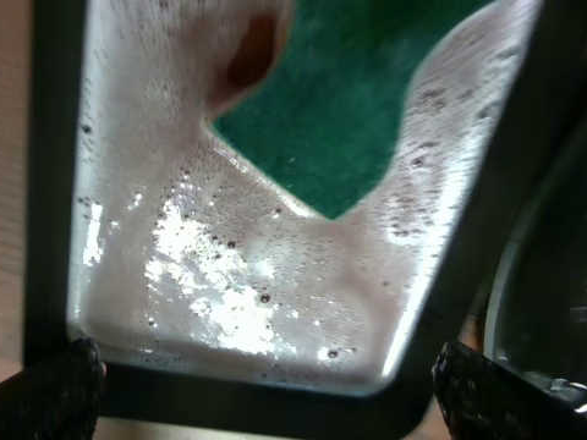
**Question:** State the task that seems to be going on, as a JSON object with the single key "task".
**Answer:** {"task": "scrubbing a dirty plate or tray with a sponge"}

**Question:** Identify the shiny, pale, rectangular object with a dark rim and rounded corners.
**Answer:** a dirty plate or tray

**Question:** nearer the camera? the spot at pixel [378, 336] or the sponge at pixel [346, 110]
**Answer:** sponge at pixel [346, 110]

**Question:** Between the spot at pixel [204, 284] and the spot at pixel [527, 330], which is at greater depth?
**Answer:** spot at pixel [527, 330]

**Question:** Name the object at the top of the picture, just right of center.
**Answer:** green scrubbing sponge

